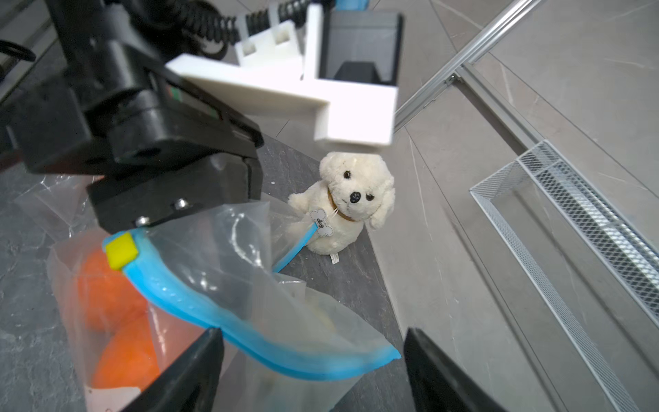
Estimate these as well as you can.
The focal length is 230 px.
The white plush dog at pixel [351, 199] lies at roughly 37 cm from the camera.
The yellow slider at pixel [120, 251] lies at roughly 10 cm from the camera.
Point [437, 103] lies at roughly 65 cm from the camera.
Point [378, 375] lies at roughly 43 cm from the camera.
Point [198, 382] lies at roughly 8 cm from the camera.
